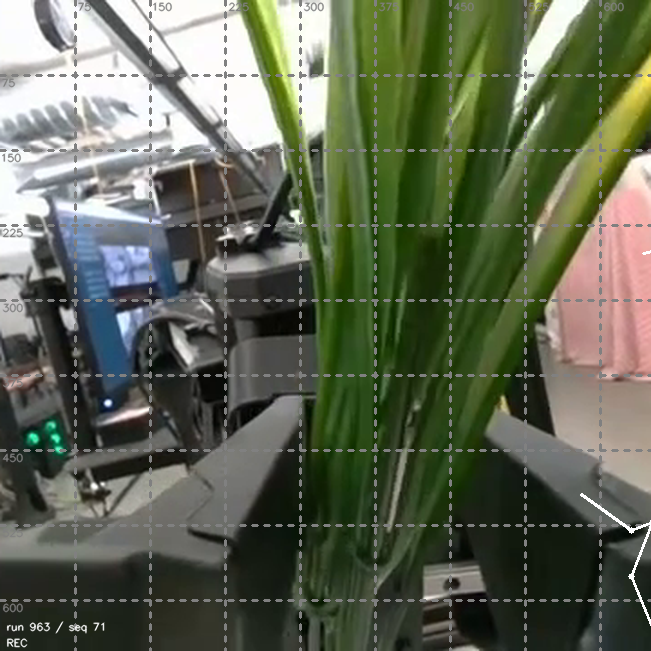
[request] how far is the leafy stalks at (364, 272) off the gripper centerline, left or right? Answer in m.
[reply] 0.004m left
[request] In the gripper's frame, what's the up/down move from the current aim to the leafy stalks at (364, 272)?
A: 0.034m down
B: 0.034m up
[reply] B
